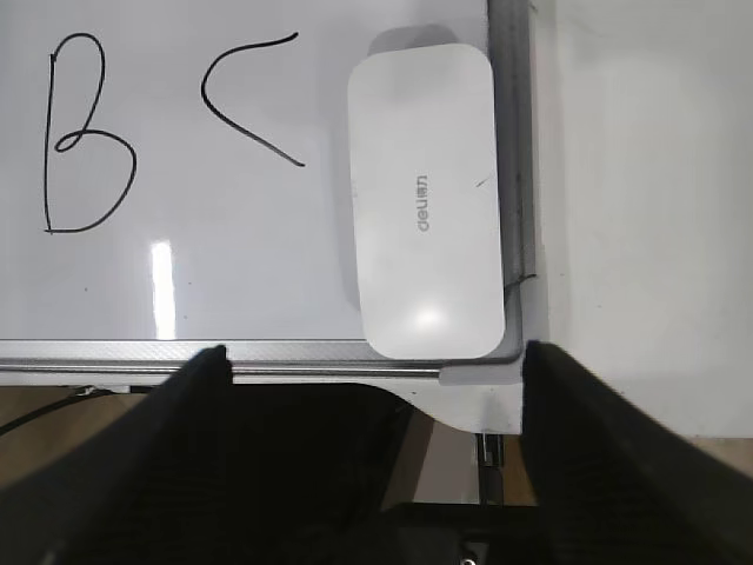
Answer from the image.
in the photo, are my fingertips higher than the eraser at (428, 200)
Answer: no
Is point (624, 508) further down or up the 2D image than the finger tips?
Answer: down
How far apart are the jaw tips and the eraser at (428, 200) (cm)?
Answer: 13
